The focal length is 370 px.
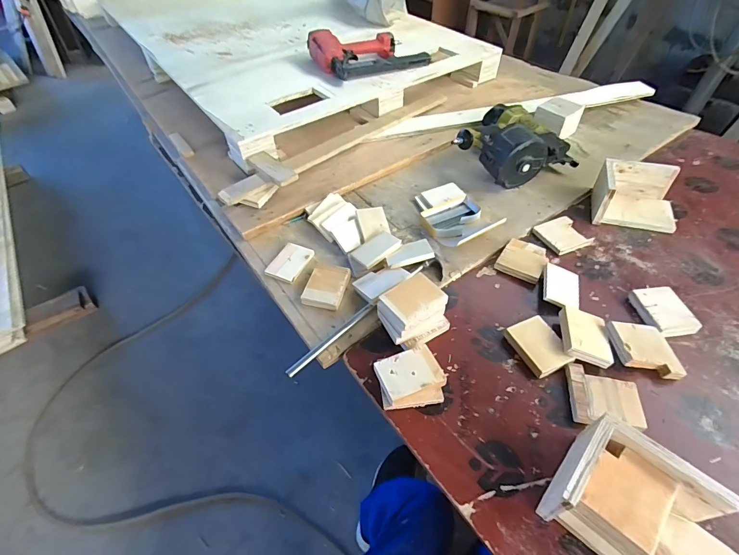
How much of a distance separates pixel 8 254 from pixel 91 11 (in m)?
1.209

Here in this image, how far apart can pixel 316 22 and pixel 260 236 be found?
3.200ft

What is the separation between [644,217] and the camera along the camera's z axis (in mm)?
773

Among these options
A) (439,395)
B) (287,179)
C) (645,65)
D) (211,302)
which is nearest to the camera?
(439,395)

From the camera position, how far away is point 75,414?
118.3cm

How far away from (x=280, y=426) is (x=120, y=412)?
0.518m

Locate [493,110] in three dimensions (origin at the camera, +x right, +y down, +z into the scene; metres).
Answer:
(0.322, -0.435, 0.973)

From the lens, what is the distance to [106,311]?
1.393 metres

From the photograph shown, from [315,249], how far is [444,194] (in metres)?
0.316

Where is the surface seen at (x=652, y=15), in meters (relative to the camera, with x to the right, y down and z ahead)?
(1.295, -1.198, 1.710)

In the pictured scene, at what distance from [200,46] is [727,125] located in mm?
2120

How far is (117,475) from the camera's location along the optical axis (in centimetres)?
110.6

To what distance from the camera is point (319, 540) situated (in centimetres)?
97.5

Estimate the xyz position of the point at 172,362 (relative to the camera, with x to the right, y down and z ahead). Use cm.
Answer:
(-68.9, 29.7, 130.7)

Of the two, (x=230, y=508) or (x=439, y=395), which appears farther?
(x=230, y=508)

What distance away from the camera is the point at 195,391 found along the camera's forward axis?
1271 millimetres

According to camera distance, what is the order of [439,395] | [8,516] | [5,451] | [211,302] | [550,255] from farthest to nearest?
1. [211,302]
2. [5,451]
3. [8,516]
4. [550,255]
5. [439,395]

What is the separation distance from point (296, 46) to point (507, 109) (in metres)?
0.722

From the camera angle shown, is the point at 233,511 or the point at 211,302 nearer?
the point at 233,511

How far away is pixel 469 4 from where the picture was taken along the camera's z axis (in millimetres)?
2155

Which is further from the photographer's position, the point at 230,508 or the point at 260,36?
the point at 260,36

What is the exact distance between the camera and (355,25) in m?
1.312

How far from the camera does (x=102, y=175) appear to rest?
1.976 metres
